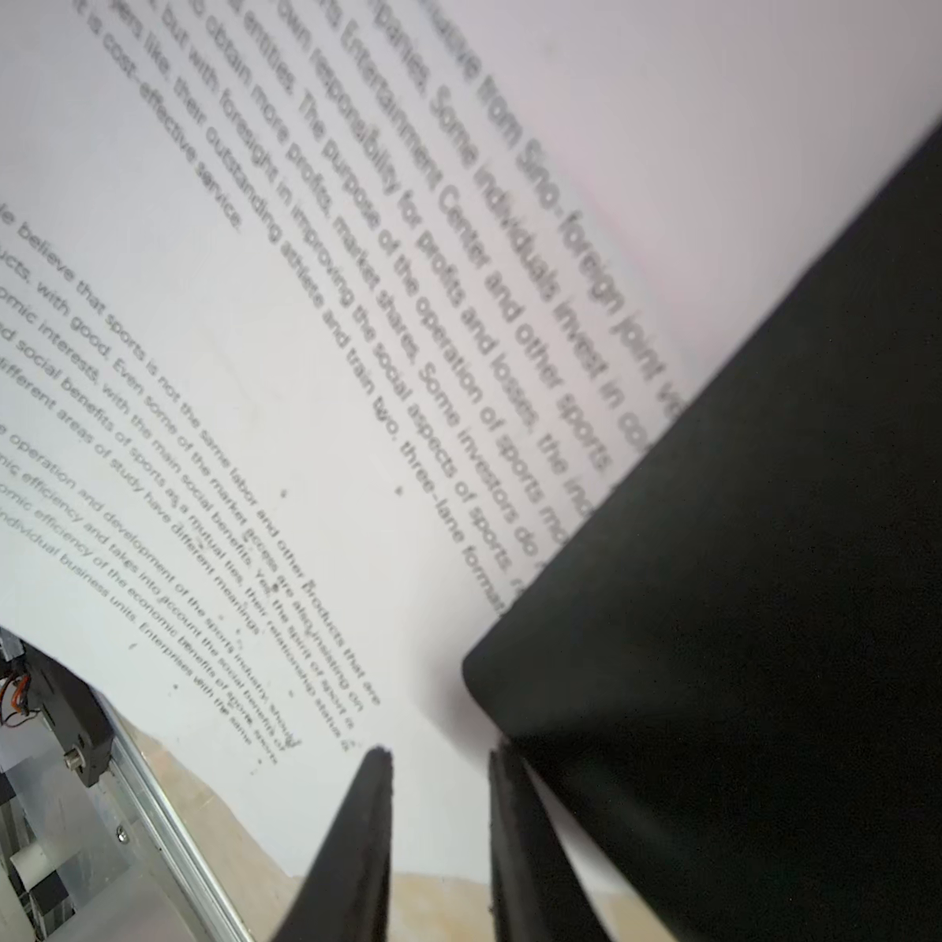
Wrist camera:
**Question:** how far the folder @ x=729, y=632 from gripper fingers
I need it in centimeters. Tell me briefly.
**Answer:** Approximately 5.8 cm.

